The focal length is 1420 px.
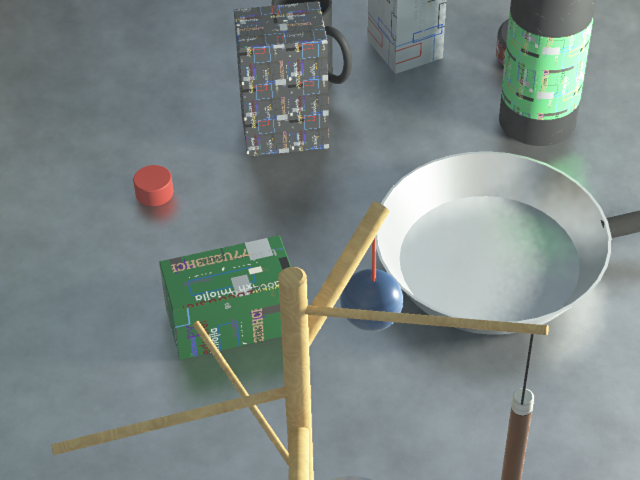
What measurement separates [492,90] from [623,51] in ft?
0.58

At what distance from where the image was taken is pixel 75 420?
1348mm

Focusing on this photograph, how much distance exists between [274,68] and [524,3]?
26.9cm

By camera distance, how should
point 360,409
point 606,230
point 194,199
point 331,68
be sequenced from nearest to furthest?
point 360,409, point 606,230, point 194,199, point 331,68

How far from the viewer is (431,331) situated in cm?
141.5

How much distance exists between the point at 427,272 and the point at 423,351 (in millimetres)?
100

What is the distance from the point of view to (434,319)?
0.83 metres

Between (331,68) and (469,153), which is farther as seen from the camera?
(331,68)

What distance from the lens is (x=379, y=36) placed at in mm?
1685

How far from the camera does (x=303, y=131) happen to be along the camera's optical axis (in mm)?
1572

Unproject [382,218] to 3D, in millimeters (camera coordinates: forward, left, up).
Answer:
(902, -40, 14)

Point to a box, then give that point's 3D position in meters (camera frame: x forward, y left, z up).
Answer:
[225,295], at (1.351, 0.090, -0.053)

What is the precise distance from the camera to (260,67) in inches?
58.92

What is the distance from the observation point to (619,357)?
4.556ft

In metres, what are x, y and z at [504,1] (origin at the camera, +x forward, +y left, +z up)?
(1.771, -0.230, 0.297)

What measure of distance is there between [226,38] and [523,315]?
547mm

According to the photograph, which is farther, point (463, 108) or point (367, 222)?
point (463, 108)

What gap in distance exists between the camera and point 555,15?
145.8 cm
